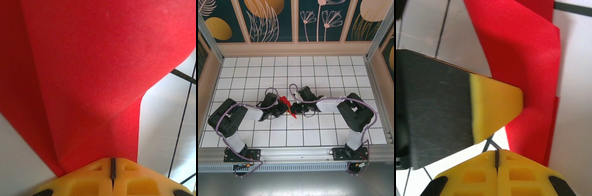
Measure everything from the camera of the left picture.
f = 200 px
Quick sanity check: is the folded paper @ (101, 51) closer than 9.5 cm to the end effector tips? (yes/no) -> yes
